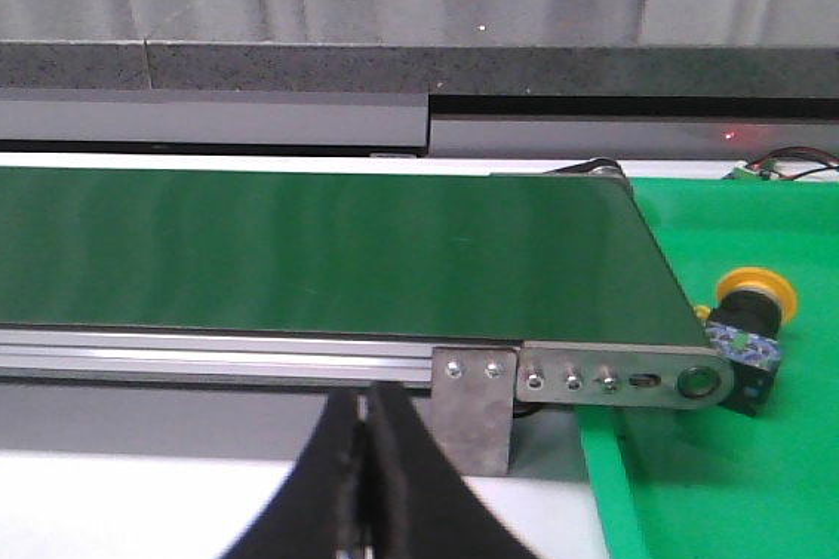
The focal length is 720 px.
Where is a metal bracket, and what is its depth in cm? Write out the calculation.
Pixel: (472, 377)
Edge pixels: (432, 411), (512, 411)
Size in pixels = 512 - 432 = 80 px
True size ≈ 3.3 cm
Depth = focal length × true size / size in pixels = 720 × 3.3 / 80 = 29.7 cm
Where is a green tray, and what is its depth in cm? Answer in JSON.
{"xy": [718, 503], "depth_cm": 30.0}
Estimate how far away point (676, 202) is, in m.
0.491
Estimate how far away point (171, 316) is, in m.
0.307
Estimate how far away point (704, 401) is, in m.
0.287
